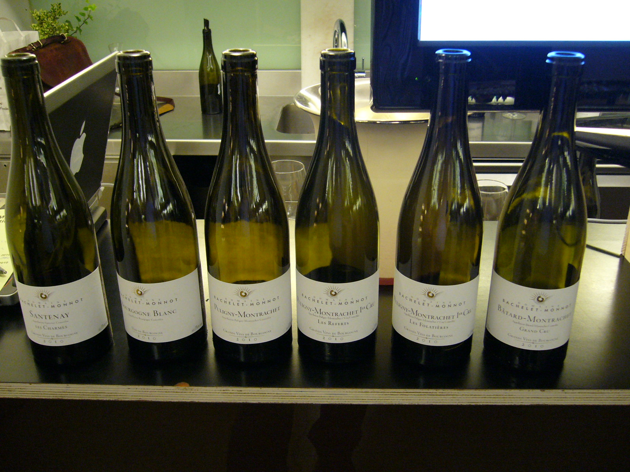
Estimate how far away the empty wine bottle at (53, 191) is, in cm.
60.8
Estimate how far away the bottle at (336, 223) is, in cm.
60.9
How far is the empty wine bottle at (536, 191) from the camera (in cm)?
59.4
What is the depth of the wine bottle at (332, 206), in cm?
60.9
